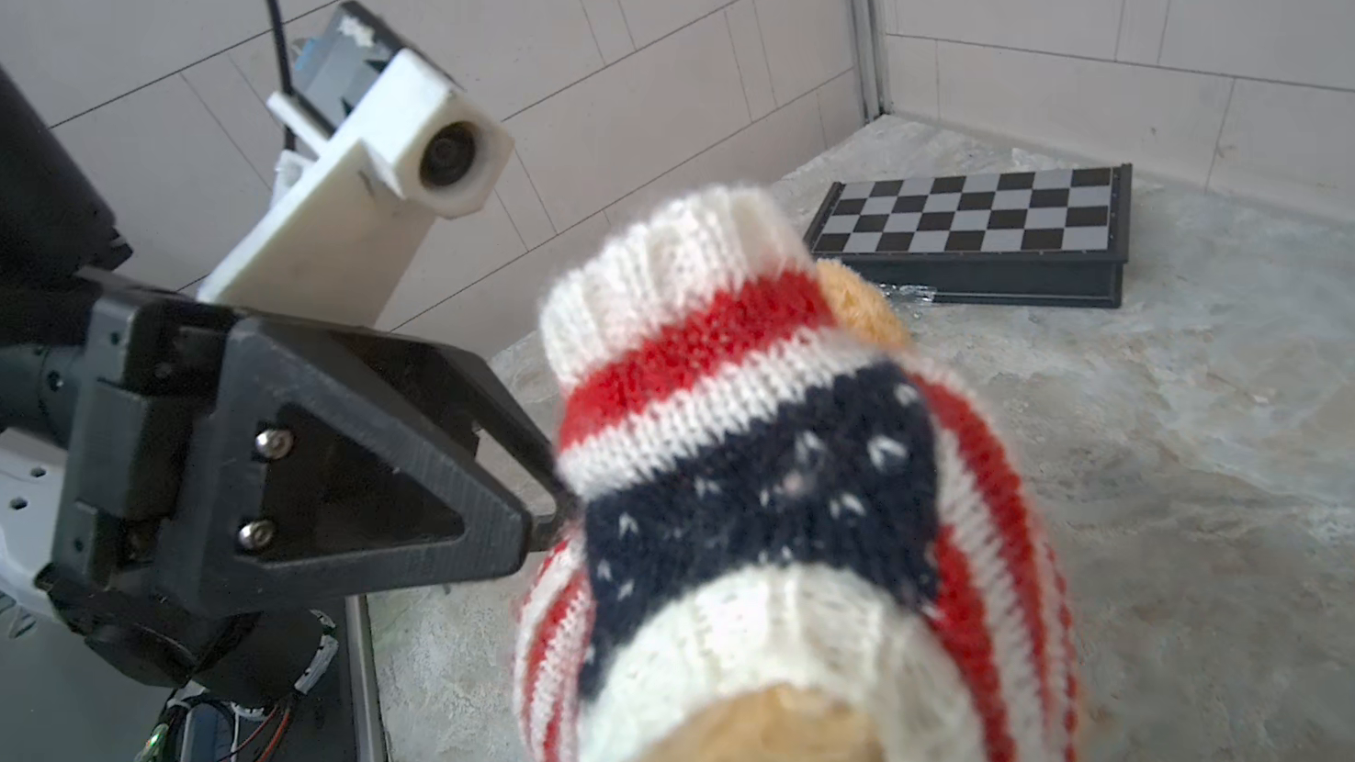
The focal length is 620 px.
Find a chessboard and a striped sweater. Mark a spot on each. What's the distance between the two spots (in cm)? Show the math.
Chessboard: pixel (981, 236), depth ≈ 48.5 cm
Striped sweater: pixel (841, 450), depth ≈ 7.1 cm
Offset across the image ≈ 22.7 cm
Depth offset = 48.5 − 7.1 = 41.4 cm
Distance = √(offset across the image² + depth offset²) = √(22.7² + 41.4²) = 47.2 cm
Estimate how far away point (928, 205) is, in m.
0.536
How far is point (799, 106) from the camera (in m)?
0.776
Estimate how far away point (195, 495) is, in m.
0.144
